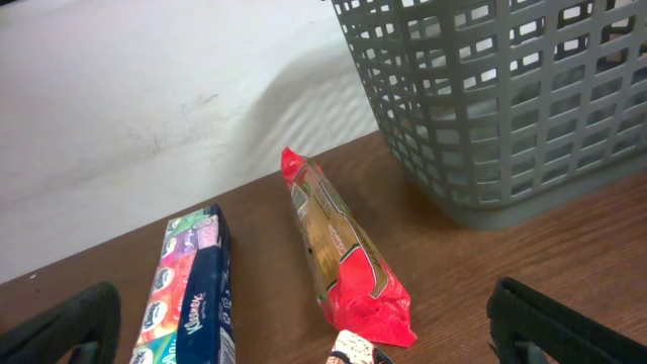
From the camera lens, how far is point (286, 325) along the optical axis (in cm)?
31.7

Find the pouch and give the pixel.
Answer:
(353, 351)

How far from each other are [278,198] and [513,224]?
1.106 feet

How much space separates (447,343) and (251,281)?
0.738 feet

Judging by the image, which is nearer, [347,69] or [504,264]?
[504,264]

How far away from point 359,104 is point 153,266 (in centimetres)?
44.3

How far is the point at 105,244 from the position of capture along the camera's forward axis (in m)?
0.594

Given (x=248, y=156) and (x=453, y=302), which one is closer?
(x=453, y=302)

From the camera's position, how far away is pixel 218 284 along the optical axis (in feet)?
1.070

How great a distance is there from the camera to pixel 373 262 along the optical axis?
27.7 cm

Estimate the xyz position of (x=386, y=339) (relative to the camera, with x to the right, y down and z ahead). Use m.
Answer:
(0.049, 0.124, 0.259)

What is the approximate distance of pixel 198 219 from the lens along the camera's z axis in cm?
42.9

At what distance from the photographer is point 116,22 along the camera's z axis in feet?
1.572

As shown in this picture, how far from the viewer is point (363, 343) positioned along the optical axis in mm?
211

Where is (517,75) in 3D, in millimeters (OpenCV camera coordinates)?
(142, -79, 240)

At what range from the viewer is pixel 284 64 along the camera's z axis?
0.561 m

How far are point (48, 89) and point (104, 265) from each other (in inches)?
11.17

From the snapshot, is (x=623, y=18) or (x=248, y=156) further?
(x=248, y=156)
